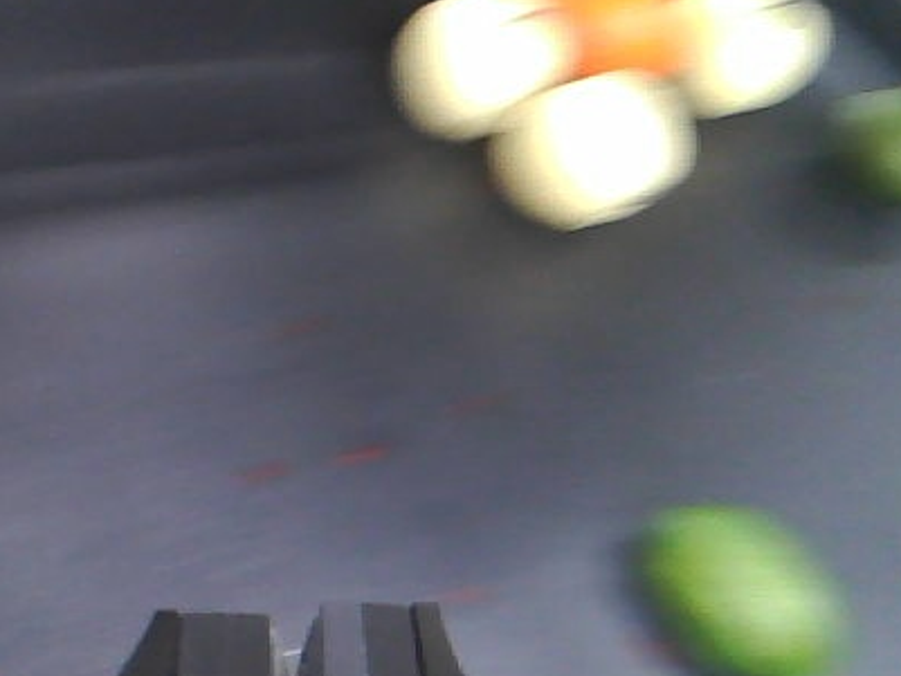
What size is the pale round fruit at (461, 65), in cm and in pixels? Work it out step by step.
Actual size ≈ 10.0 cm
Edge pixels: (401, 109), (549, 3)
Apparent size = √((549 − 401)² + (109 − 3)²) = 182 px
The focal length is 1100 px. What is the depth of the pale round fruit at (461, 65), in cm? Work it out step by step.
Distance from the camera = focal length × actual size ÷ apparent size = 1100 × 10.0 ÷ 182 = 60.4 cm
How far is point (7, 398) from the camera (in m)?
0.47
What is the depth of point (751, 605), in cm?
43.6
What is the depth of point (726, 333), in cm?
58.7
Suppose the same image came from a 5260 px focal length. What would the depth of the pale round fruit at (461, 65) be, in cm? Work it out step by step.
Distance from the camera = focal length × actual size ÷ apparent size = 5260 × 10.0 ÷ 182 = 289.0 cm
